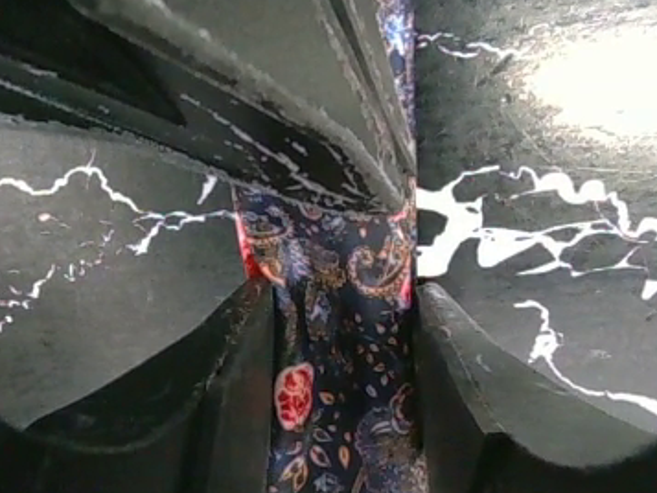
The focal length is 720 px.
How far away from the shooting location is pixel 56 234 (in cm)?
15.5

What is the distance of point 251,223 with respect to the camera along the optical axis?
13.3cm

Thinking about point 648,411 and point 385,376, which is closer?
point 385,376

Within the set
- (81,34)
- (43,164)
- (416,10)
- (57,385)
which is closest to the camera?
(81,34)

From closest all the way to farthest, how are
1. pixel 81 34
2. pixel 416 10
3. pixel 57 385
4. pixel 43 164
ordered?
pixel 81 34 < pixel 416 10 < pixel 43 164 < pixel 57 385

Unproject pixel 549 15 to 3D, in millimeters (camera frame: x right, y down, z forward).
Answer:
(39, -41, 123)

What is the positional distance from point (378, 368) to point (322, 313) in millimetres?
15

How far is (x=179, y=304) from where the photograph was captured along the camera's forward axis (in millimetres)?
161

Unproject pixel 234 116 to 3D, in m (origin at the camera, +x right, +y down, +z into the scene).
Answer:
(-0.011, -0.016, 0.087)

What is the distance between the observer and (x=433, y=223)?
0.14 meters

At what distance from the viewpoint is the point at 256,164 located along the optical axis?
0.10m

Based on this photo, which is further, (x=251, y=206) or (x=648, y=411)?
(x=648, y=411)

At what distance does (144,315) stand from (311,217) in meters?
0.06

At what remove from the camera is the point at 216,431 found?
0.08 metres

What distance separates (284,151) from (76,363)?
0.10m

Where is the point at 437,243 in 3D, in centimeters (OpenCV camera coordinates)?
(2.2, -0.1, 14.7)

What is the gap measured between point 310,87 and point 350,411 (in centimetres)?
8.2

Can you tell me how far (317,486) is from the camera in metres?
0.14

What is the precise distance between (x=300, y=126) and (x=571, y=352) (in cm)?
10.3

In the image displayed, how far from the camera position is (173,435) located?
0.07m

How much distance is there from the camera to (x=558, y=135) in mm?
133

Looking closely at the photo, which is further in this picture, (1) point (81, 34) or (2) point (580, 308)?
(2) point (580, 308)

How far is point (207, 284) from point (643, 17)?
101 millimetres
